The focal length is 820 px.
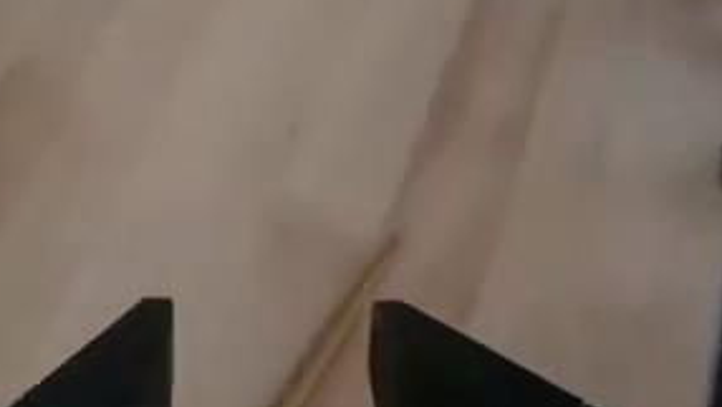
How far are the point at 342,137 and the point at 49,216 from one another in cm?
11.4

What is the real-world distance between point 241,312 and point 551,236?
16.1 cm

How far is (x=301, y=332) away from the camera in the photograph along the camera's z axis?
0.265 m

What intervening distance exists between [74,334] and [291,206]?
87 mm

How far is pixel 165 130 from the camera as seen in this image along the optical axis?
0.244 metres

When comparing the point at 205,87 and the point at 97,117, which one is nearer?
the point at 97,117

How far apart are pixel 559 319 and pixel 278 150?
5.89 inches

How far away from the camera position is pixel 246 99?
26.7 cm

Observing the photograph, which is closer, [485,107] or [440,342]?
[440,342]

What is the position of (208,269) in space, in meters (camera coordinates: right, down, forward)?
(-0.047, 0.020, 0.246)

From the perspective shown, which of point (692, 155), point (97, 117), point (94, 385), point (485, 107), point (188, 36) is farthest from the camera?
point (692, 155)

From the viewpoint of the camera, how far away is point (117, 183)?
0.755 feet

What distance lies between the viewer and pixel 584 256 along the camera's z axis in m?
0.375

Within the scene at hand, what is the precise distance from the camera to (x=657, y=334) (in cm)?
40.0

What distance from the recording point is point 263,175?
26.7 cm

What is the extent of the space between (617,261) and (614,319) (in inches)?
1.05

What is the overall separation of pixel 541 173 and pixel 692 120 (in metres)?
0.134

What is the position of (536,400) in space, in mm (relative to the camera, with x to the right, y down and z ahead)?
(16, 18, 80)

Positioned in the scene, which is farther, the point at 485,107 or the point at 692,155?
the point at 692,155

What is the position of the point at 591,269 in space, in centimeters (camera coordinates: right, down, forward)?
(9.7, 2.8, 37.6)

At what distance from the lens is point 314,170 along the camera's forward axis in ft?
0.923

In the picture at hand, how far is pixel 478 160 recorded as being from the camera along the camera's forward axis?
34.0 cm

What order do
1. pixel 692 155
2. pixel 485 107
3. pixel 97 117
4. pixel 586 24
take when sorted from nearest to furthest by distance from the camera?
pixel 97 117, pixel 485 107, pixel 586 24, pixel 692 155
